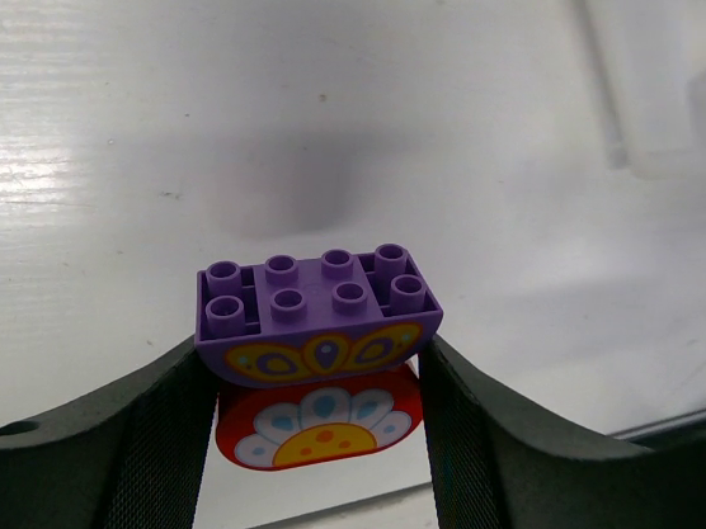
camera-to-spot at <292, 48> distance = 201 millimetres
the purple brick at <316, 302> camera depth = 126 millimetres
depth to the red brick at <320, 433> = 144 millimetres
